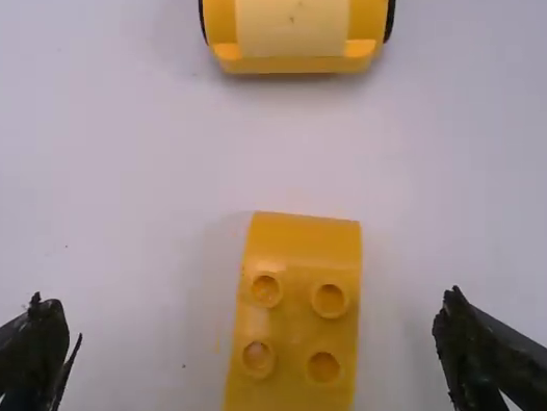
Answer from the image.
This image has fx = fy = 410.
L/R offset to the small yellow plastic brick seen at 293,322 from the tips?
right: 1.2 centimetres
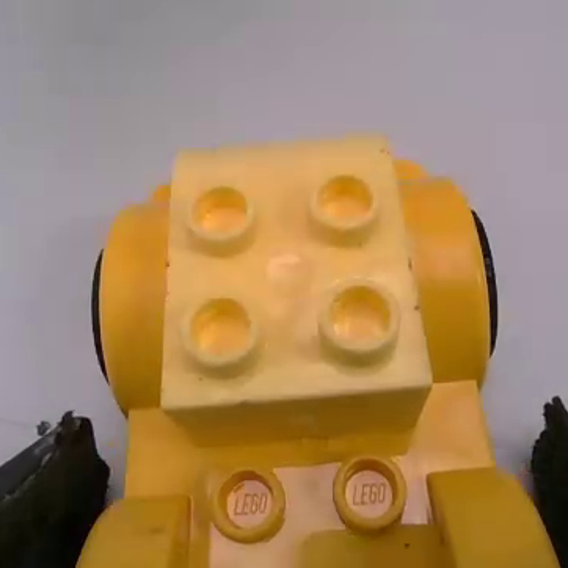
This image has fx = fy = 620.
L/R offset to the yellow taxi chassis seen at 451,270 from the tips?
right: 2.0 centimetres
